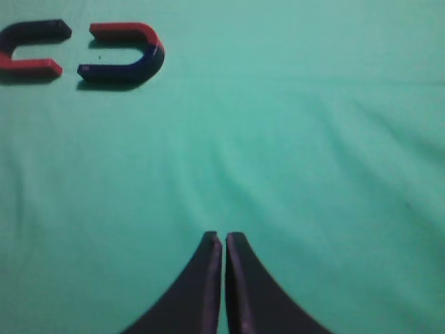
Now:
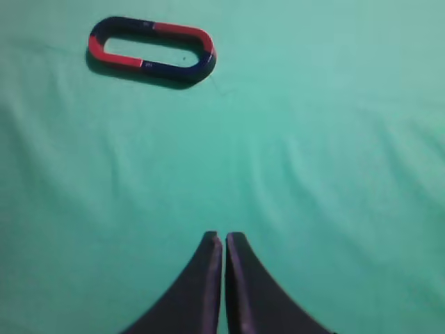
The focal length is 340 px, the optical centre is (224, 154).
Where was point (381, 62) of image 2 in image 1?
[331, 44]
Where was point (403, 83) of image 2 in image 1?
[358, 64]
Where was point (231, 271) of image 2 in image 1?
on the gripper
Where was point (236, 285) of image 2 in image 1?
on the gripper
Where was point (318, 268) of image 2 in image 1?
hidden
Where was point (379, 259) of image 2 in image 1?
[348, 273]
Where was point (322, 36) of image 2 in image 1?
[264, 23]
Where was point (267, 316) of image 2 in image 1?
on the gripper
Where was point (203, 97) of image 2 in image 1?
[132, 100]
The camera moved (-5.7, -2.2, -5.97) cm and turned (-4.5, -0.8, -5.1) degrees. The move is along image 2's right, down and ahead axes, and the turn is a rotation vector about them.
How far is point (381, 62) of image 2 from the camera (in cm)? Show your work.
Match in image 1: (331, 44)
Lens distortion: small
Corrected for the turn = (331, 44) rotated by (4.5, 0.8, 5.1) degrees = (350, 24)
Parallax in y = 24 - 62 = -38 px
Pixels from centre = 24 - 154 = -130 px
Depth = (focal length * move down - pixels from centre * move ahead) / parallax = (340 * (-2.2) - (-130) * (-5.97)) / (-38) = (-748 - 776.1) / (-38) = -1524.1 / (-38) = 40.1 cm
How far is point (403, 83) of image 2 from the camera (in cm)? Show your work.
Match in image 1: (358, 64)
Lens distortion: small
Corrected for the turn = (358, 64) rotated by (4.5, 0.8, 5.1) degrees = (376, 47)
Parallax in y = 47 - 83 = -36 px
Pixels from centre = 47 - 154 = -107 px
Depth = (focal length * move down - pixels from centre * move ahead) / parallax = (340 * (-2.2) - (-107) * (-5.97)) / (-36) = (-748 - 638.79) / (-36) = -1386.79 / (-36) = 38.5 cm
